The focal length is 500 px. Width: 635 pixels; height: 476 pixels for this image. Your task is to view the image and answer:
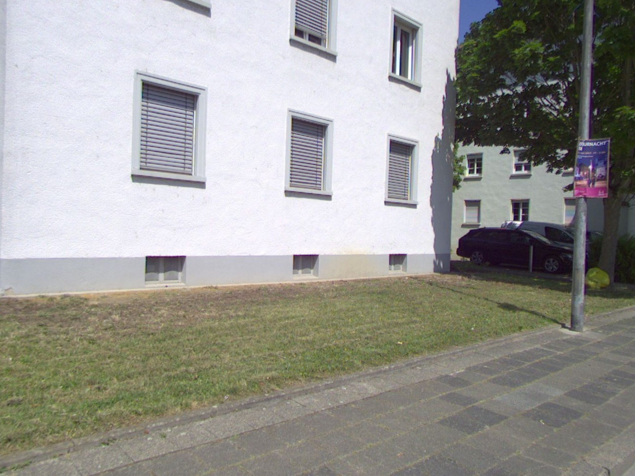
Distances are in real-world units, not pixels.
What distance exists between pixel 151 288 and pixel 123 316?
203 cm

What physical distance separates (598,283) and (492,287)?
3.94 metres

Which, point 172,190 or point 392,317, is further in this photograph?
point 172,190

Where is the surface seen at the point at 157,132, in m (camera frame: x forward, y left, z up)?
(8.27, 2.74, 1.74)

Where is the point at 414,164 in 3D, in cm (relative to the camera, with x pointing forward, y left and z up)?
(1358, -254, 187)

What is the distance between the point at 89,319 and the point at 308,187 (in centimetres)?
587

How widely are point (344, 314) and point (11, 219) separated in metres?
4.84

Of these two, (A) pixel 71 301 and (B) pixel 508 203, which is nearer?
(A) pixel 71 301

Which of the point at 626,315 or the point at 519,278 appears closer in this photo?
the point at 626,315

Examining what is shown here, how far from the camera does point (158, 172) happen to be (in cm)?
808

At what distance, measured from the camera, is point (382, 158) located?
12547 millimetres

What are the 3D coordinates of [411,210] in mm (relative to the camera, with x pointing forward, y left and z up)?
(13476, -2439, 703)

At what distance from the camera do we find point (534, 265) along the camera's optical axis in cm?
1760

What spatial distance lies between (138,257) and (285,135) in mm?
3922

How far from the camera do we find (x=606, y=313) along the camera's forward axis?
9.52 meters

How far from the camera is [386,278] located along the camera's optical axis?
1196cm

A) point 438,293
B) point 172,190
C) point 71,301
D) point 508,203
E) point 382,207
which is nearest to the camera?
point 71,301

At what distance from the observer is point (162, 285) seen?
27.2 ft

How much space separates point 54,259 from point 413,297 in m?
6.08

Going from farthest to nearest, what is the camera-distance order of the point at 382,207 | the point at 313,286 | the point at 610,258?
the point at 610,258, the point at 382,207, the point at 313,286

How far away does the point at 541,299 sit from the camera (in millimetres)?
10433

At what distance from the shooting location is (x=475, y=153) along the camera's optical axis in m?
34.0

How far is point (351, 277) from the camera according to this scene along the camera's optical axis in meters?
11.6
